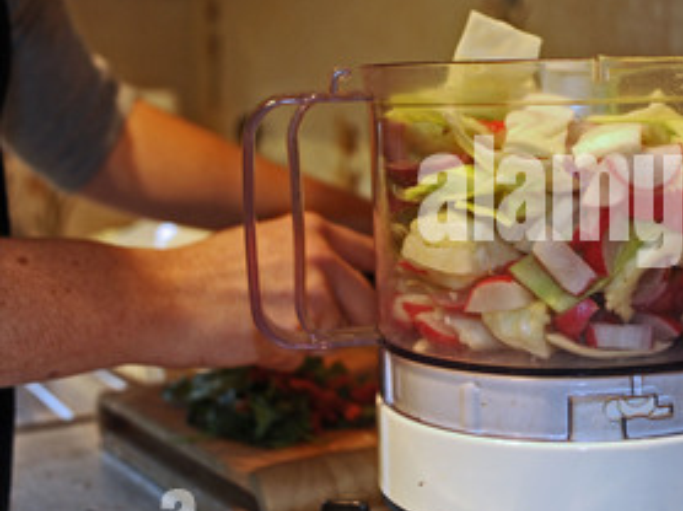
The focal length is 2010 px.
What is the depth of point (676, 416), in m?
0.882
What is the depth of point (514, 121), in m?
0.879
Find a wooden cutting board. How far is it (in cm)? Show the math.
Location: (237, 465)
Edge pixels: (101, 433), (379, 497)
Apparent size = √((379 − 101)² + (497 − 433)²) = 285 px
Physical size ≈ 17.0 cm
Depth = focal length × physical size / apparent size = 2010 × 17.0 / 285 = 119.9 cm
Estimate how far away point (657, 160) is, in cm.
87.2
